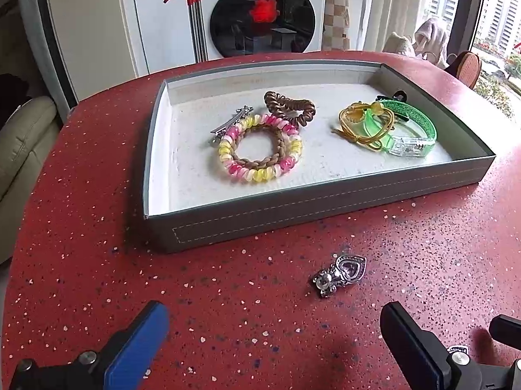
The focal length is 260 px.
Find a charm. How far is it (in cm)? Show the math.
Location: (346, 270)
Endpoints: (334, 261), (346, 284)
Apparent size = √((346 - 334)² + (284 - 261)²) = 26 px
True size ≈ 1.5 cm
Distance = focal length · true size / apparent size = 260 · 1.5 / 26 = 15.0 cm
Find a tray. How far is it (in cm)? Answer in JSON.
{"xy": [185, 191], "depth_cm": 18.1}
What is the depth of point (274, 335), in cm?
12.5
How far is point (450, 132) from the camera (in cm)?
21.7
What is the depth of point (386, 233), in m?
0.162
